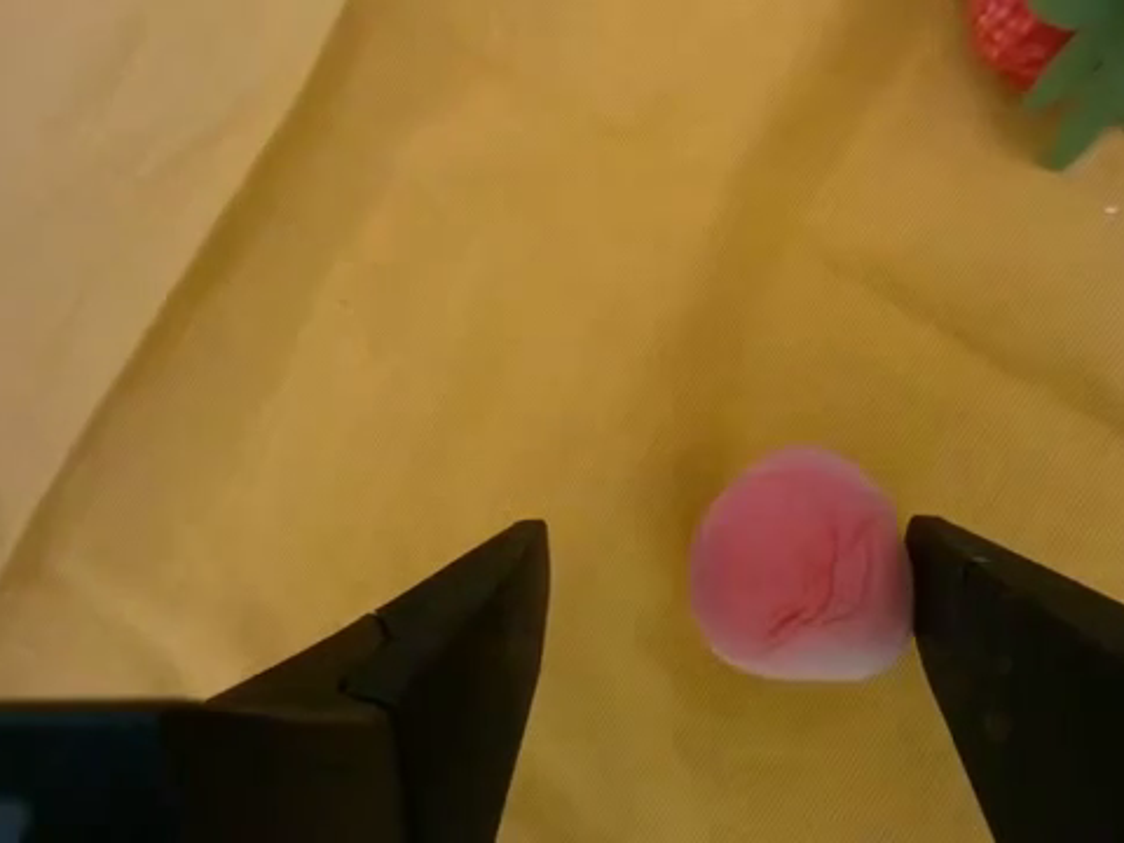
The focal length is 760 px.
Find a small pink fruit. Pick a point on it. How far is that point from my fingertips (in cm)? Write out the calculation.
Where the fingertips would meet: at (712, 562), depth ≈ 11.0 cm
Small pink fruit: at (802, 565), depth ≈ 9.3 cm
Ahead = object depth - fingertip depth = 9.3 - 11.0 = -1.7 cm
Right of the fingertips ≈ 0.9 cm
Down from the fingertips ≈ -0.2 cm
Straight-line distance = √(ahead² + right² + down²) = √((-1.7)² + 0.9² + (-0.2)²) = 1.9 cm
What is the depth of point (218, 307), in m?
0.130
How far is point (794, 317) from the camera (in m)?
0.116
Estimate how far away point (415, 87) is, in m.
0.130
